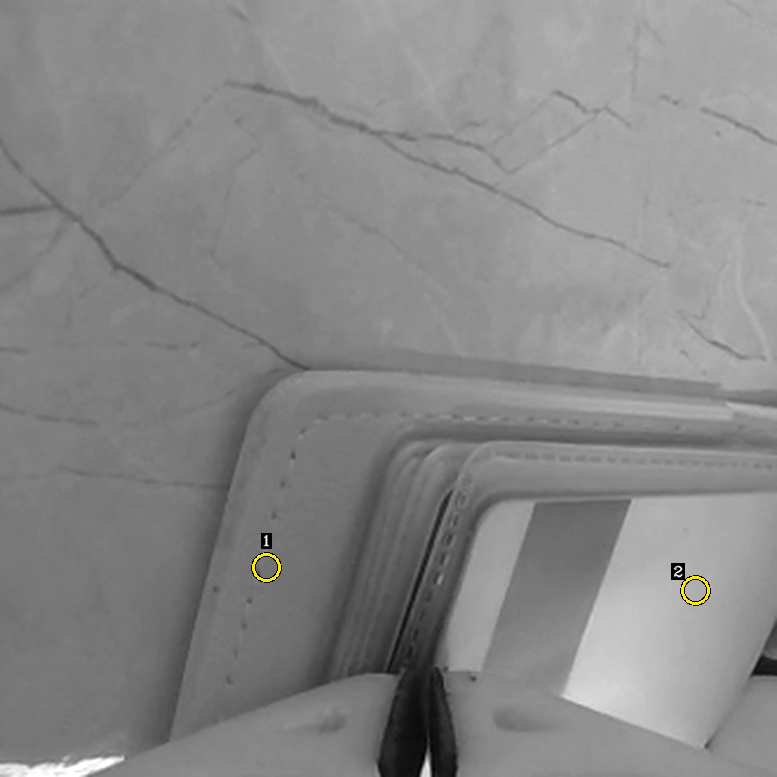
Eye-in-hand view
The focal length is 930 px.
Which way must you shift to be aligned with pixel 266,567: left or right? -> That's left.
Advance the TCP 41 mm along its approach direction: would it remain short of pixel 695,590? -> no
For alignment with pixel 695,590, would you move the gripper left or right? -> Right for pixel 695,590.
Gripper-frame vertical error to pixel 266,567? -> Should be 20 mm up.
